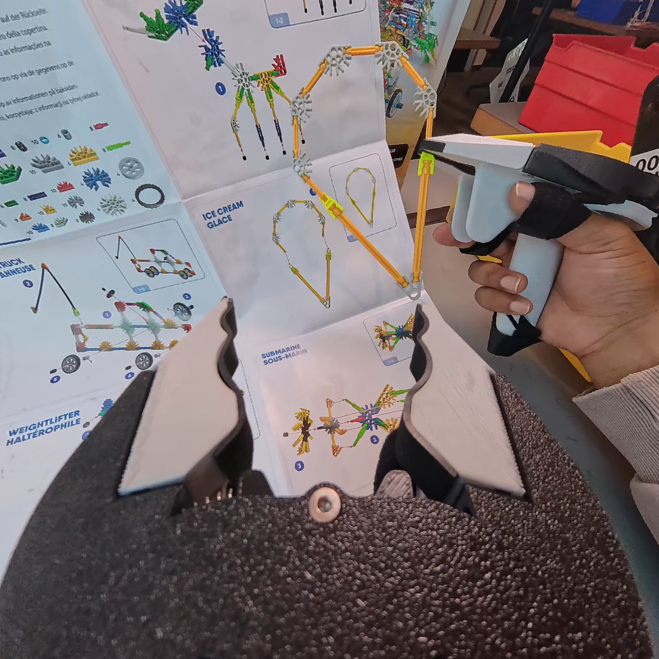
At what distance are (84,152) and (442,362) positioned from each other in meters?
0.253

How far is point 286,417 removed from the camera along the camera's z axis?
0.739ft

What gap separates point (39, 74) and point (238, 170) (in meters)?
0.114

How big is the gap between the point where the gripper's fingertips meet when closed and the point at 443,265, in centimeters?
25.2

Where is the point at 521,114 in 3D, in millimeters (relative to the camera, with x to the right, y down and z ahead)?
(323, -363, 466)

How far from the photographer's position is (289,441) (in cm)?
21.5

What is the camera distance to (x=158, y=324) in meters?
0.257

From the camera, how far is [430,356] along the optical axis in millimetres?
97

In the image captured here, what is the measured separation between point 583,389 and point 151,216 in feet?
1.337

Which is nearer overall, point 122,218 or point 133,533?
point 133,533

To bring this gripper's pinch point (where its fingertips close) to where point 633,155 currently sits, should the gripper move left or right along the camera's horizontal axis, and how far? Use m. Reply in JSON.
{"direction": "right", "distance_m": 0.223}

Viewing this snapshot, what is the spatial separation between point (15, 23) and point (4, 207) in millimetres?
106

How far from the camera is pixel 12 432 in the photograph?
0.202 metres

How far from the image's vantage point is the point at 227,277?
0.250 metres

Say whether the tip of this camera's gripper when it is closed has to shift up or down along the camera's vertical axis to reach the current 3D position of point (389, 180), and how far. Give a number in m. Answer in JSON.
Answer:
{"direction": "up", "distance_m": 0.127}

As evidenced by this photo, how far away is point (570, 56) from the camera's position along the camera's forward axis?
383 mm

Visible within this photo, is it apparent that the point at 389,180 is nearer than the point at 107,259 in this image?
No

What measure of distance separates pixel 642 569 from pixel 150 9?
1.547ft

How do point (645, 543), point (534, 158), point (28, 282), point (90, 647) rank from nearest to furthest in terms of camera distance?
point (90, 647), point (534, 158), point (645, 543), point (28, 282)

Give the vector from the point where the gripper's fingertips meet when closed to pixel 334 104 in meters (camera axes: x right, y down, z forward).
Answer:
(0.004, -0.167, 0.070)

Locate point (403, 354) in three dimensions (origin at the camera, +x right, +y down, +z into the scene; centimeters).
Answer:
(7.0, 2.3, 26.0)

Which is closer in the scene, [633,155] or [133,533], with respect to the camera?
[133,533]

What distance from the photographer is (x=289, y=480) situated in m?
0.199

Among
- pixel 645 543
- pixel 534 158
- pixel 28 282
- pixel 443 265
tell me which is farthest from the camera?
pixel 443 265

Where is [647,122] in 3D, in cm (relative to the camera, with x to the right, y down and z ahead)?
(22.0, -14.3, 19.1)

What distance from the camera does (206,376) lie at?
0.086 m

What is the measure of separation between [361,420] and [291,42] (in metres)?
0.285
